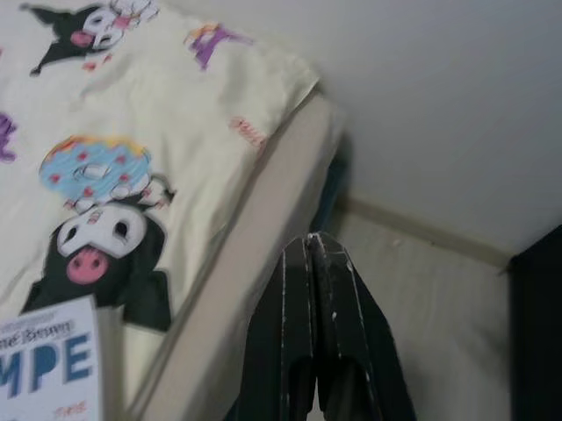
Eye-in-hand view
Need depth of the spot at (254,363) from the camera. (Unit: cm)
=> 6.7 cm
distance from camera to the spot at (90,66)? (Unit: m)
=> 0.607 m
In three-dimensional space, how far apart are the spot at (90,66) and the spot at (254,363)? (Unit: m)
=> 0.688 m
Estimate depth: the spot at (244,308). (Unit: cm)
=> 47.8 cm
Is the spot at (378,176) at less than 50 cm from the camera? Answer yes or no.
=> No
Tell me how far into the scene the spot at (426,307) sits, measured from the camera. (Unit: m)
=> 0.895 m
